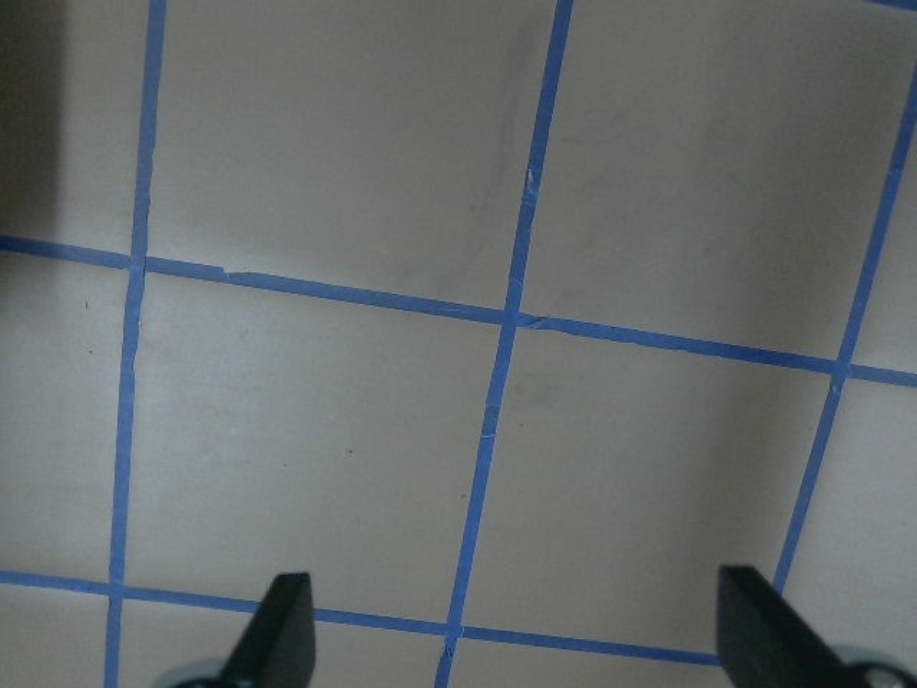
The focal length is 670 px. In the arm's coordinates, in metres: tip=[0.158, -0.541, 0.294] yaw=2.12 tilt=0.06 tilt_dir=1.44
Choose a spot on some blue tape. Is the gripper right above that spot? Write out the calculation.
Blue tape: pixel (886, 207)
Going straight down, the gripper lands at: (459, 363)
Gap right in the picture ≈ 0.294 m
Gap up in the picture ≈ 0.100 m
Picture right, in the arm's axes = (cos(yaw), sin(yaw)) = (cos(2.12), sin(2.12)) = (-0.522, 0.853)
Picture up, in the arm's axes = (-sin(yaw), cos(yaw)) = (-0.853, -0.522)
Move = gap right * picture right + gap up * picture up = 0.294 * (-0.522, 0.853) + 0.100 * (-0.853, -0.522) = (-0.239, 0.199) m
Target = tip + move = (0.158, -0.541) + (-0.239, 0.199) = (-0.081, -0.342) m
Length of the move = sqrt((-0.239)^2 + 0.199^2) = 0.311 m
Lined up (within 0.02 m)? 0.311 >= 0.02, so no
